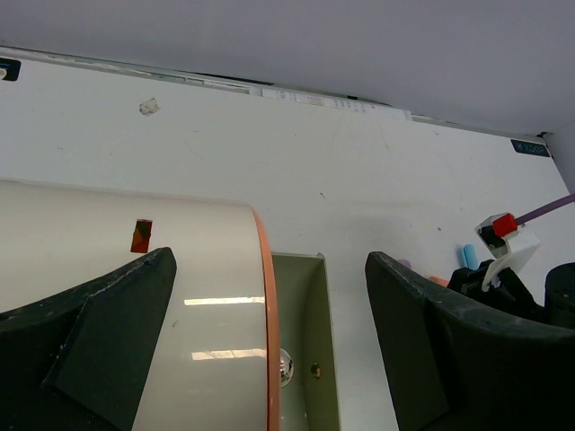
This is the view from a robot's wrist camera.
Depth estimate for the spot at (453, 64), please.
About 590 mm
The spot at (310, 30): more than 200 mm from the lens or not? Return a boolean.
True
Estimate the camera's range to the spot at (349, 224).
About 504 mm
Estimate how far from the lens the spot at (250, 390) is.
About 139 mm
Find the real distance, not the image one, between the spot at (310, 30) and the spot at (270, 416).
About 505 mm
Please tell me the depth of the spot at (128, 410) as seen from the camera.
About 108 mm
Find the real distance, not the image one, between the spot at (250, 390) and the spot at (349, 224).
About 386 mm
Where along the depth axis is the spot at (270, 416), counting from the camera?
About 139 mm
